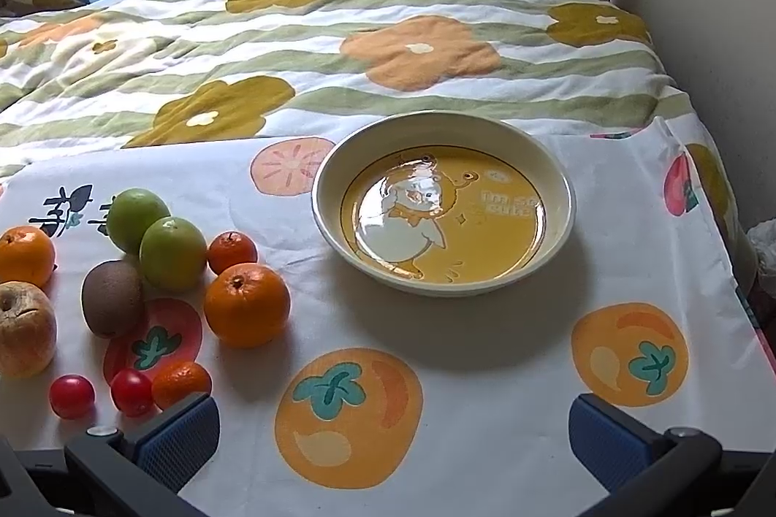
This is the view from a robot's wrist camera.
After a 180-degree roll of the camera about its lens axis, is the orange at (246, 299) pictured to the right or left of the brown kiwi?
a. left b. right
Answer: a. left
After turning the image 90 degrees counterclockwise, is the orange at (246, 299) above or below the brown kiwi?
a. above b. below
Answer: a. above
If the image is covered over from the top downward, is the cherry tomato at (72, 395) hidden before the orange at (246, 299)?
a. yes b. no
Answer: b. no
